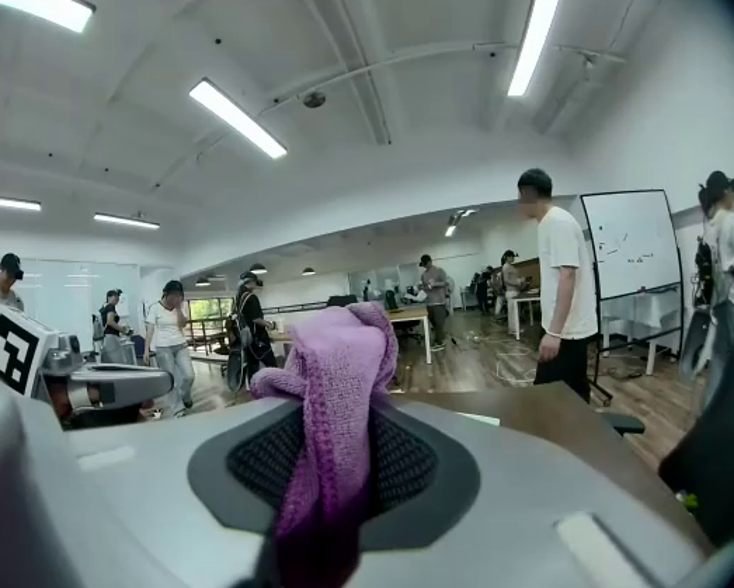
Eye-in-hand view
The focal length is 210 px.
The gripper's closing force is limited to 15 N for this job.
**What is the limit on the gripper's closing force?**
The closing force is limited to 15 N.

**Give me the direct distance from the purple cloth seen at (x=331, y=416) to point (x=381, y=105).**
Approx. 3.26 m.

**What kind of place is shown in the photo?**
A large indoor workspace or lab

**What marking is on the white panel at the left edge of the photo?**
A black-and-white square marker pattern

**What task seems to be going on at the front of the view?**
A gripper seems to be holding up or handling a piece of purple fabric.

